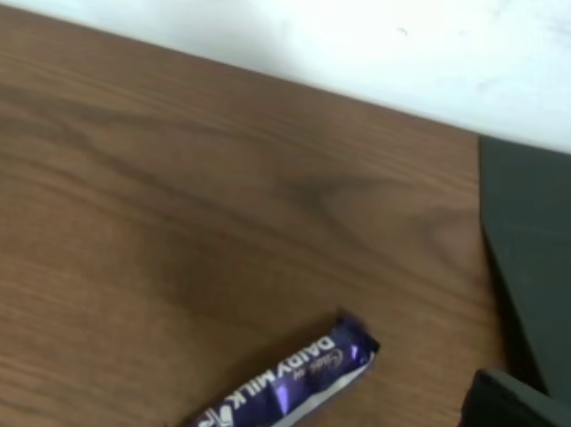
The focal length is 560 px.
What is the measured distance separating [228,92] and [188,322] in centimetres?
19.2

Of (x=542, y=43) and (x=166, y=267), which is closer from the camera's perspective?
(x=166, y=267)

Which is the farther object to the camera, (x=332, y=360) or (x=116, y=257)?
(x=116, y=257)

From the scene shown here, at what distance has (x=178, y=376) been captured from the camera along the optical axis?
34.4 cm

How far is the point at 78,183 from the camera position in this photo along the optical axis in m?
0.39

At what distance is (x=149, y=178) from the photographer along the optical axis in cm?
40.2

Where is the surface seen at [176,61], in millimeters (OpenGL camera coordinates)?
(-91, 127, -455)

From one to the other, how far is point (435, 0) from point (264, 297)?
0.789ft

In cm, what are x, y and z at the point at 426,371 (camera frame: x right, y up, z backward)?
(8.9, -10.1, -37.9)

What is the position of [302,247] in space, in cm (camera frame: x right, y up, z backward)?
(1.0, -2.3, -40.1)

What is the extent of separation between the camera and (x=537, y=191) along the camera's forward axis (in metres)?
0.46

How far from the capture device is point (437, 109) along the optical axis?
1.624 feet

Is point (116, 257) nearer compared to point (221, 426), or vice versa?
point (221, 426)

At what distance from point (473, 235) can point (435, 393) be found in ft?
0.40

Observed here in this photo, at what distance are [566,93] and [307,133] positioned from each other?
7.83 inches

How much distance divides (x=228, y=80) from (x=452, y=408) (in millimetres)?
289

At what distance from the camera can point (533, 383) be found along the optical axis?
15.39 inches

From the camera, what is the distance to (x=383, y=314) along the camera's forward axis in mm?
390

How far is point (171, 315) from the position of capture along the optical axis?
36.1 cm

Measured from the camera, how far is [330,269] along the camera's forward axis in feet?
1.30

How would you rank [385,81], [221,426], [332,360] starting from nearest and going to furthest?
[221,426] → [332,360] → [385,81]

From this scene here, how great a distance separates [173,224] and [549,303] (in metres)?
0.27

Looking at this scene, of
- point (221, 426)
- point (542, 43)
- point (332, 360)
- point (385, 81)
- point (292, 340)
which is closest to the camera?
point (221, 426)
